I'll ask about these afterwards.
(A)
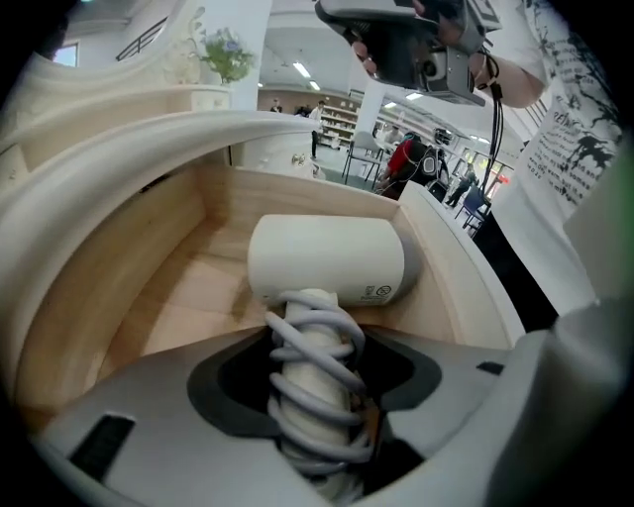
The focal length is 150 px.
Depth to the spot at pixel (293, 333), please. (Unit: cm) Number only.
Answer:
6.9
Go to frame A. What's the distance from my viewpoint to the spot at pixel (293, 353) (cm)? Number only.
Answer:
6.6
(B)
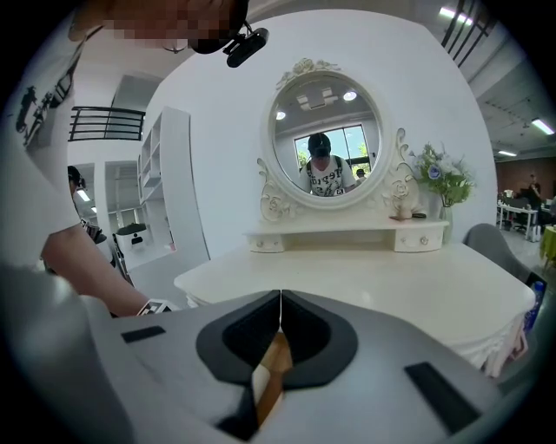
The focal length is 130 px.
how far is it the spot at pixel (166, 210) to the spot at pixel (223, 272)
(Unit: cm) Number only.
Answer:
71.5
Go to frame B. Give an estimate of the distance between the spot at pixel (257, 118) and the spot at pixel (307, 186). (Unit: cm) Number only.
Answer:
43.6
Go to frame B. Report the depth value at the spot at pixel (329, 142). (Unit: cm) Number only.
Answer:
47.2
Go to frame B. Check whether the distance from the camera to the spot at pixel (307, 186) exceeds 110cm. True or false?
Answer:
false
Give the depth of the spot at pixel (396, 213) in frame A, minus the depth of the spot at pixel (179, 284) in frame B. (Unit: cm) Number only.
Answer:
-21.3
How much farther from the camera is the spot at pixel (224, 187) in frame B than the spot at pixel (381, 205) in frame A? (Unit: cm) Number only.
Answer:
59.8
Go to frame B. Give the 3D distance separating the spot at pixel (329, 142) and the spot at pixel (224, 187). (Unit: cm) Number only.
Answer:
61.8
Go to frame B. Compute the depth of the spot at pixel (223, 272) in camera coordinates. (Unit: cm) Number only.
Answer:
42.4
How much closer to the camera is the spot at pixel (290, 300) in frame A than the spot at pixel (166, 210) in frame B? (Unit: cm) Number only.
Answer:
65.0
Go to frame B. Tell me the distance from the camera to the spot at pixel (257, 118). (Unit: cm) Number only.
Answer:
54.7
